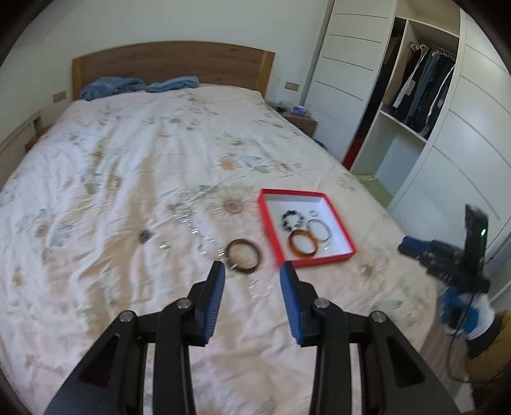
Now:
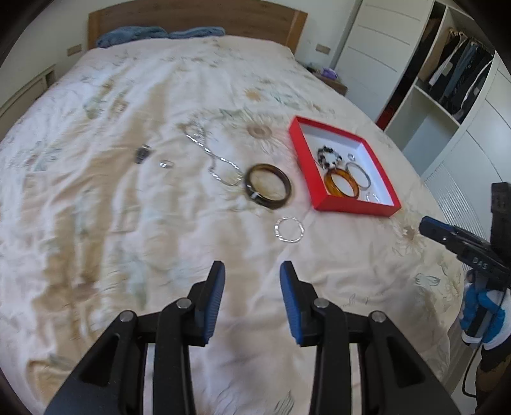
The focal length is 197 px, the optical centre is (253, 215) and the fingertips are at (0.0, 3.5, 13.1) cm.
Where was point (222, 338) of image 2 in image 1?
[222, 363]
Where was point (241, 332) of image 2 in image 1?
[233, 359]
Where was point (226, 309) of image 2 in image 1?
[222, 346]
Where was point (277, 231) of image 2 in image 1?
[252, 290]
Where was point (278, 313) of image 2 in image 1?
[257, 346]
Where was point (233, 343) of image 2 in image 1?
[229, 366]
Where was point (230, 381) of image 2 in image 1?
[230, 390]
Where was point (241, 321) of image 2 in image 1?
[233, 353]
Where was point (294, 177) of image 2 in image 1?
[263, 246]
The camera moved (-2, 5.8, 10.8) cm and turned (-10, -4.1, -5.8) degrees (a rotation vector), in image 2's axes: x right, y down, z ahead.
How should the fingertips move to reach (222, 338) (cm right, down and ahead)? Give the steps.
Same point in image 1: (222, 363)
Lens distortion: too large to triangulate
Estimated depth ≈ 15.7 cm
Right of the camera ≈ -2.9 cm
Down from the camera ≈ 11.6 cm
Offset = (right, down, depth) − fingertips = (-2.9, 11.6, 15.7) − (0.0, 3.5, 13.1) = (-2.9, 8.1, 2.6) cm
Between the fingers? no
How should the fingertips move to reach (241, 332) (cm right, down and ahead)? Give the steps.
Same point in image 1: (233, 359)
Lens distortion: too large to triangulate
Estimated depth ≈ 16.8 cm
Right of the camera ≈ -1.2 cm
Down from the camera ≈ 11.6 cm
Offset = (right, down, depth) − fingertips = (-1.2, 11.6, 16.8) − (0.0, 3.5, 13.1) = (-1.2, 8.1, 3.7) cm
Between the fingers? no
